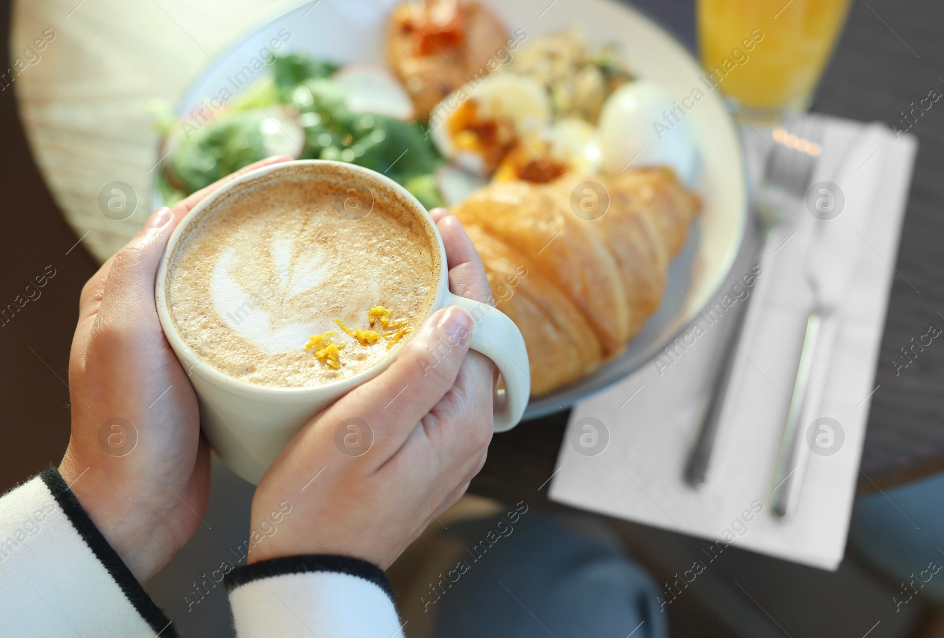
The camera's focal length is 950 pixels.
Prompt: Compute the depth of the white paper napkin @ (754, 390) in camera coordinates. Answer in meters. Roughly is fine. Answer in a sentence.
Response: The white paper napkin @ (754, 390) sits 0.39 m from the camera.

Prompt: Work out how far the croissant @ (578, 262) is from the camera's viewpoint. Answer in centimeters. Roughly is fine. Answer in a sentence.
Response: The camera is separated from the croissant @ (578, 262) by 38 cm.

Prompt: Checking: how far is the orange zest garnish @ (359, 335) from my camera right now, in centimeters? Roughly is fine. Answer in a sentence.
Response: The range from the camera to the orange zest garnish @ (359, 335) is 27 cm.

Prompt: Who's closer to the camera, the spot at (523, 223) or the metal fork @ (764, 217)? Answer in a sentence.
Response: From the camera's viewpoint, the closer of the spot at (523, 223) and the metal fork @ (764, 217) is the spot at (523, 223).

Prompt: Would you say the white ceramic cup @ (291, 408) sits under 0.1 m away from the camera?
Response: No

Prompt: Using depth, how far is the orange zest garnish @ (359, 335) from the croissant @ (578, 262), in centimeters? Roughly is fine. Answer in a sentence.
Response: The straight-line distance between the orange zest garnish @ (359, 335) and the croissant @ (578, 262) is 14 cm.

